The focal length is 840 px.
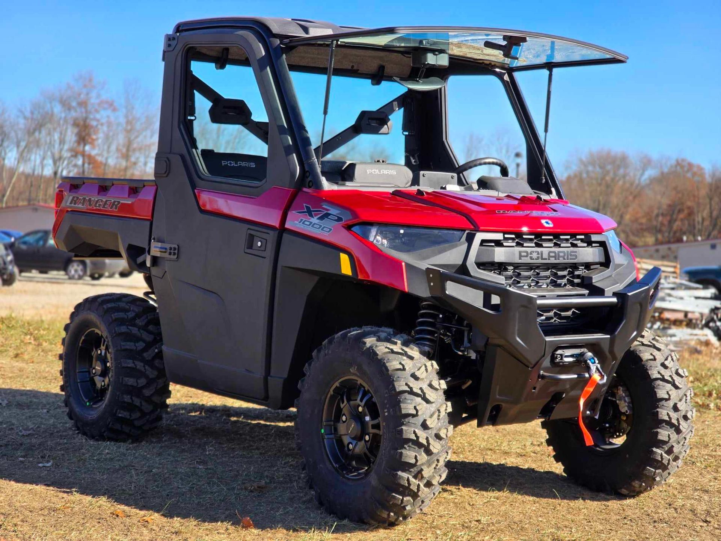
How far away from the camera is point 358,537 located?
4254mm

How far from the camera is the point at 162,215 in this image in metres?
5.71

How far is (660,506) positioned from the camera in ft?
16.6

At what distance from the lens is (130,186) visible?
6078 mm

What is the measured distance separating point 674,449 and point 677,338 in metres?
11.5

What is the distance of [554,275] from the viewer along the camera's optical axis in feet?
15.2

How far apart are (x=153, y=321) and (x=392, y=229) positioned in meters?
2.57

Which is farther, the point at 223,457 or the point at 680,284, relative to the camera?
the point at 680,284

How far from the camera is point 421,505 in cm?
427

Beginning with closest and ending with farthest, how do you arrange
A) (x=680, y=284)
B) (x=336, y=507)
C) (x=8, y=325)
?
(x=336, y=507) → (x=8, y=325) → (x=680, y=284)

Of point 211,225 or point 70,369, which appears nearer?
point 211,225

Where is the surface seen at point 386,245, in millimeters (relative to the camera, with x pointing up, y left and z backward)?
(128, -134, -4340)

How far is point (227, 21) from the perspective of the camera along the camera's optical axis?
17.5 feet

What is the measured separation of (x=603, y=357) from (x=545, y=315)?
40 centimetres

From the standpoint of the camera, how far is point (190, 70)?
18.6ft

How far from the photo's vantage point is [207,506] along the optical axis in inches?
186

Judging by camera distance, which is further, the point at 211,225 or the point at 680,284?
the point at 680,284

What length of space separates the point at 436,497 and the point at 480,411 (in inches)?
34.7

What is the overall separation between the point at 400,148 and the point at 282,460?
2342 millimetres

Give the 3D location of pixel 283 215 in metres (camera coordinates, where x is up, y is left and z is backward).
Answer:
(0.31, 0.44, -4.77)

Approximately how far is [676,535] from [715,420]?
3.52 m

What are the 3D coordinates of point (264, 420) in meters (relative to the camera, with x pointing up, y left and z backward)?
(-1.34, 0.86, -7.53)

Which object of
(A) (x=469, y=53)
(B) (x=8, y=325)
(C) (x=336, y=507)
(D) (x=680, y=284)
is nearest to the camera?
(C) (x=336, y=507)
